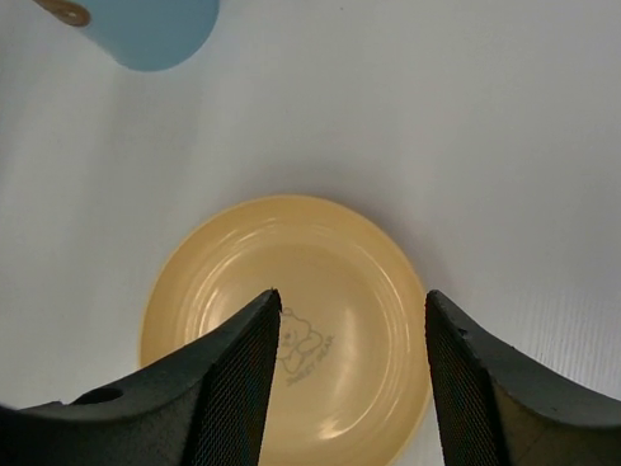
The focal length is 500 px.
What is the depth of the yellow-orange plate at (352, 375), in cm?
32.2
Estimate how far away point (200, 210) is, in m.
0.369
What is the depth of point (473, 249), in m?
0.335
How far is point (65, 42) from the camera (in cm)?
40.8
